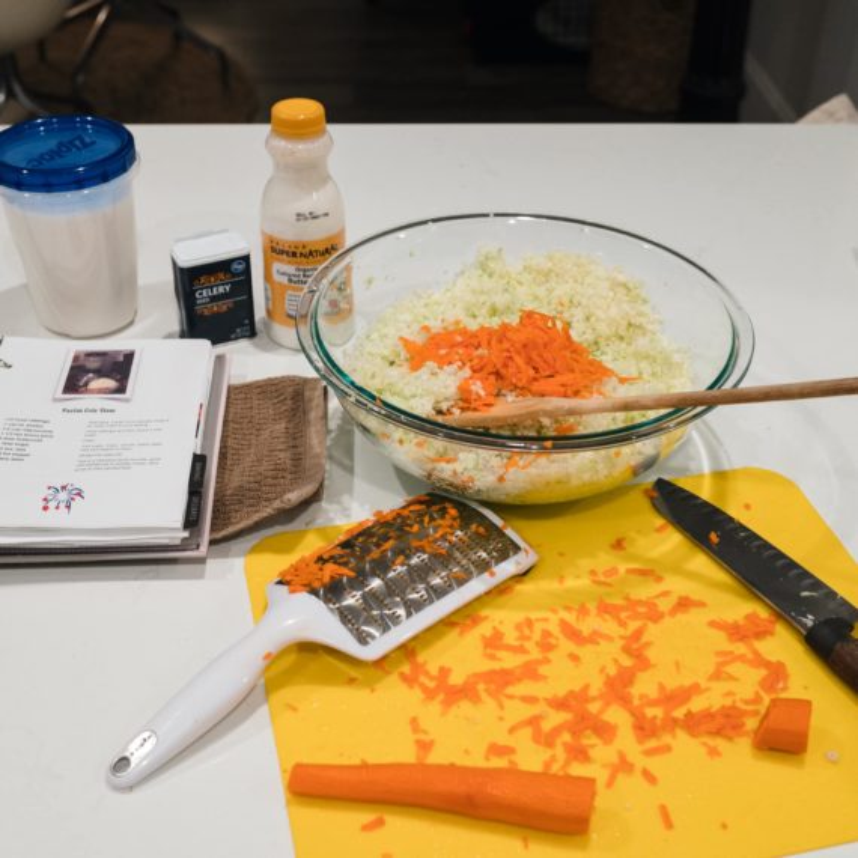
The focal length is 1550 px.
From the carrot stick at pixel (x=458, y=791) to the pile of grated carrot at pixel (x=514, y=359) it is 260 mm.
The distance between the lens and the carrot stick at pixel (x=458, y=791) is 756 mm.
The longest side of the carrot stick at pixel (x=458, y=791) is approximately 149 mm.
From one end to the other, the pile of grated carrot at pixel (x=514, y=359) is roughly 129 mm.
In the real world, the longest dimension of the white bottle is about 155 mm.
